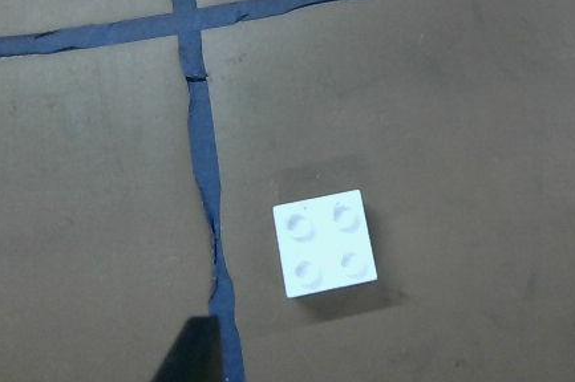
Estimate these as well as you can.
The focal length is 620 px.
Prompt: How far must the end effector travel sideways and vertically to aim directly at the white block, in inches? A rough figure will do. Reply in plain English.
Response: 1 inch to the left and 0 inches up in the tool frame.

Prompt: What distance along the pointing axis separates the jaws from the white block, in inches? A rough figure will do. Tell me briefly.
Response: Roughly 2 inches.

